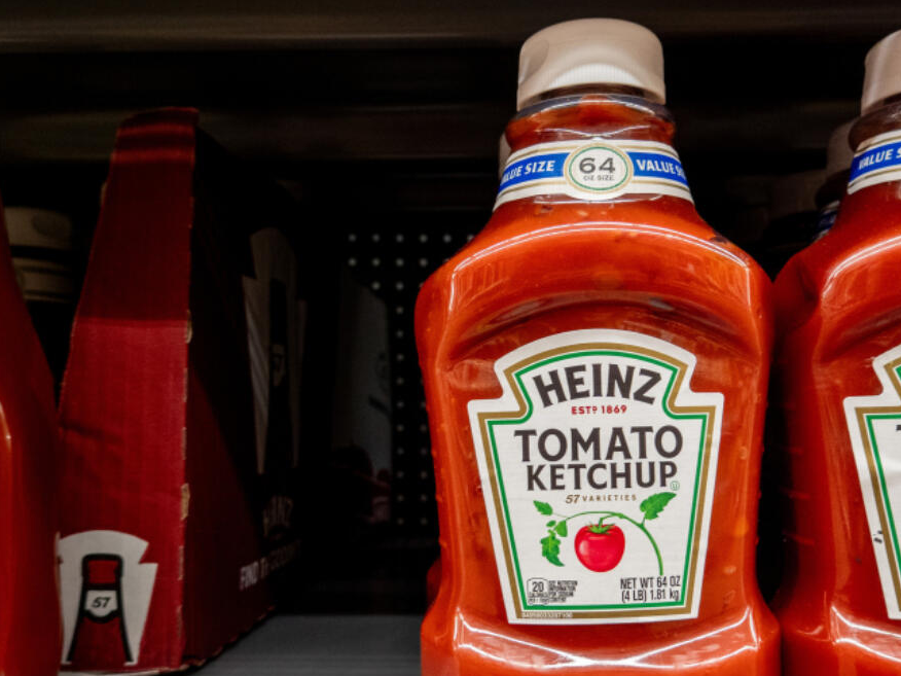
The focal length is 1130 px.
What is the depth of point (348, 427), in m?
0.684
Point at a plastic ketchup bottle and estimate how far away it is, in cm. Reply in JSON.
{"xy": [598, 432], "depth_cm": 40.7}
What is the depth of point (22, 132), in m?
0.629
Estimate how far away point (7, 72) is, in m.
0.575
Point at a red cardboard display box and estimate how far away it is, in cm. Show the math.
Location: (180, 407)
Edges: (154, 670), (195, 114)
Apparent span = √((195 − 154)² + (670 − 114)²) = 558 px
Physical span ≈ 24.1 cm
Distance = focal length × physical span / apparent span = 1130 × 24.1 / 558 = 48.8 cm
